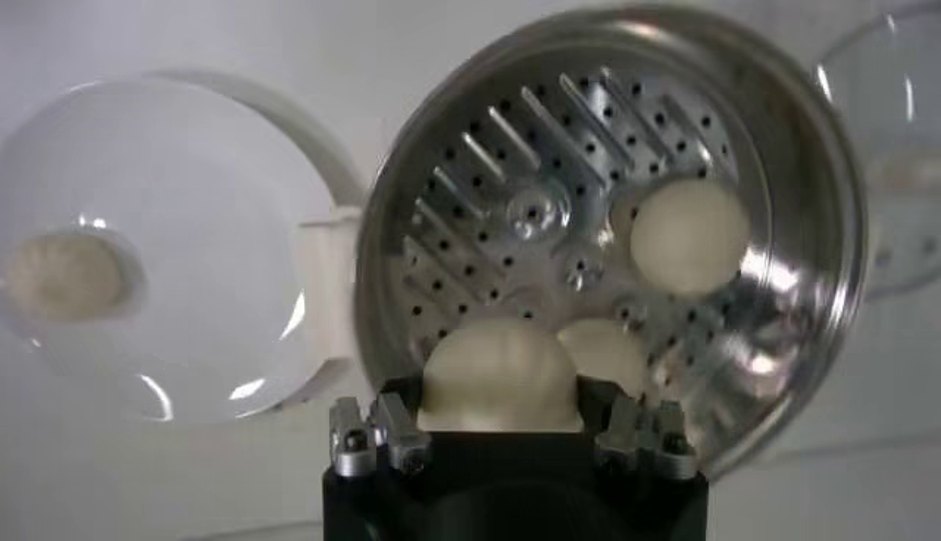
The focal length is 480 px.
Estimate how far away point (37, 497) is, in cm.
50.3
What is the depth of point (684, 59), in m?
0.291
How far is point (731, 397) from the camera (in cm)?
33.6
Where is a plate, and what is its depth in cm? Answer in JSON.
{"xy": [144, 163], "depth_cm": 42.3}
